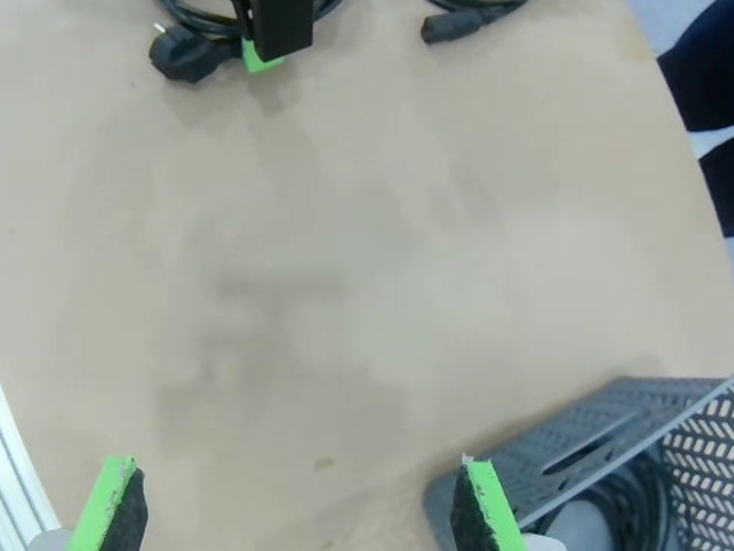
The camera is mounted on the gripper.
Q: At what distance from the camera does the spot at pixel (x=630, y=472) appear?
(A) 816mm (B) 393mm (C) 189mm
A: (B)
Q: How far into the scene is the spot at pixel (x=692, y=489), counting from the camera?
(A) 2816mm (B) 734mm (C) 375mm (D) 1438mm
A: (C)
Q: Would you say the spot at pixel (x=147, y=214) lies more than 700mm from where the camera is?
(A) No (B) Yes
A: (A)
